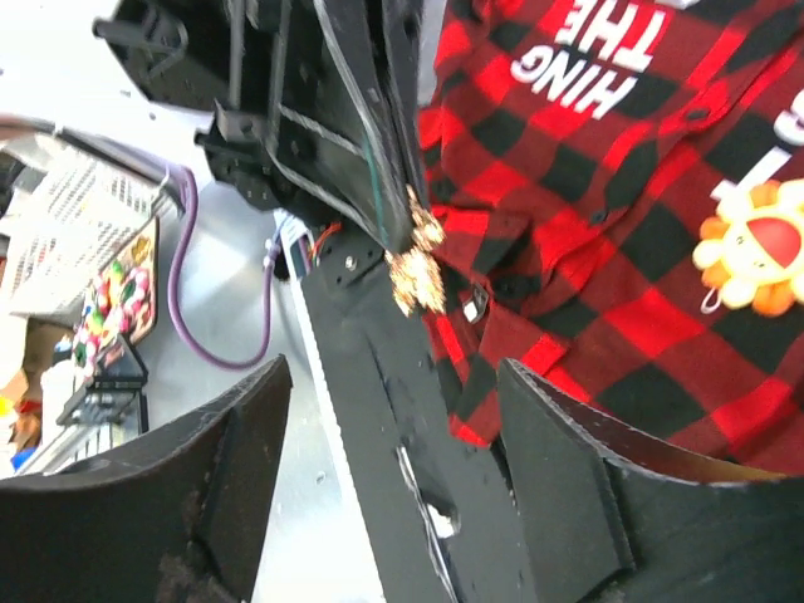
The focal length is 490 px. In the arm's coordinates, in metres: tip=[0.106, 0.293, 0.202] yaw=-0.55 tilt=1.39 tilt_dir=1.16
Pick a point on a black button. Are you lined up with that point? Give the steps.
Black button: pixel (696, 113)
Where the gripper would land if it went straight down: (584, 455)
Offset right in the image ~ 0.109 m
Offset up in the image ~ 0.191 m
Image right, in the arm's axes = (cos(yaw), sin(yaw)) = (cos(-0.55), sin(-0.55)) = (0.853, -0.523)
Image up, in the arm's axes = (-sin(yaw), cos(yaw)) = (0.523, 0.853)
Move = offset right * image right + offset up * image up = 0.109 * (0.853, -0.523) + 0.191 * (0.523, 0.853) = (0.193, 0.106) m
New position = tip + move = (0.106, 0.293) + (0.193, 0.106) = (0.299, 0.399) m
Distance to move = sqrt(0.193**2 + 0.106**2) = 0.220 m
Lined up (within 0.02 m)? 0.220 >= 0.02, so no
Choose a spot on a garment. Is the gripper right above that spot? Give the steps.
Garment: pixel (591, 126)
Where the gripper would land if it went straight down: (584, 455)
Offset right in the image ~ 0.049 m
Offset up in the image ~ 0.217 m
Image right, in the arm's axes = (cos(yaw), sin(yaw)) = (cos(-0.55), sin(-0.55)) = (0.853, -0.523)
Image up, in the arm's axes = (-sin(yaw), cos(yaw)) = (0.523, 0.853)
Move = offset right * image right + offset up * image up = 0.049 * (0.853, -0.523) + 0.217 * (0.523, 0.853) = (0.155, 0.159) m
New position = tip + move = (0.106, 0.293) + (0.155, 0.159) = (0.261, 0.452) m
Distance to move = sqrt(0.155**2 + 0.159**2) = 0.222 m
Lined up (within 0.02 m)? 0.222 >= 0.02, so no
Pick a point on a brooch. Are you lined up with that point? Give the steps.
Brooch: pixel (749, 256)
Where the gripper would land if it went straight down: (584, 455)
Offset right in the image ~ 0.107 m
Offset up in the image ~ 0.084 m
Image right, in the arm's axes = (cos(yaw), sin(yaw)) = (cos(-0.55), sin(-0.55)) = (0.853, -0.523)
Image up, in the arm's axes = (-sin(yaw), cos(yaw)) = (0.523, 0.853)
Move = offset right * image right + offset up * image up = 0.107 * (0.853, -0.523) + 0.084 * (0.523, 0.853) = (0.135, 0.016) m
New position = tip + move = (0.106, 0.293) + (0.135, 0.016) = (0.241, 0.309) m
Distance to move = sqrt(0.135**2 + 0.016**2) = 0.136 m
Lined up (within 0.02 m)? 0.136 >= 0.02, so no
